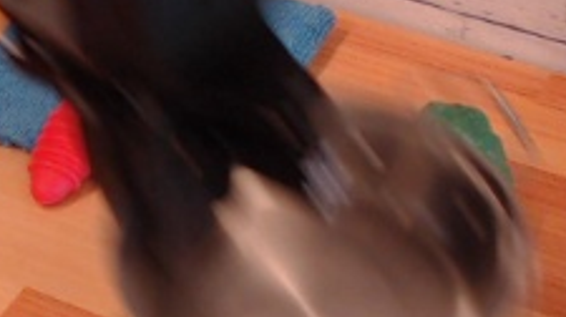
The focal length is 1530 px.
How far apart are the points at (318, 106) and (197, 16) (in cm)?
3.7
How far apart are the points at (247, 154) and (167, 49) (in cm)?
3.2
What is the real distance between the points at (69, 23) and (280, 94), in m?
0.06
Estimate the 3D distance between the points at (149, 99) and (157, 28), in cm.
3.5
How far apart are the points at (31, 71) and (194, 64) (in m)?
0.06
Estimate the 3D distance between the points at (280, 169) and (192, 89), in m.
0.03
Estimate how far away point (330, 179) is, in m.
0.35
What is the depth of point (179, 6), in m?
0.34
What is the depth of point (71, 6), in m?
0.35
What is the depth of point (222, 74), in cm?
34.7
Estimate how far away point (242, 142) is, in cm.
35.7
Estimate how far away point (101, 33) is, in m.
0.35
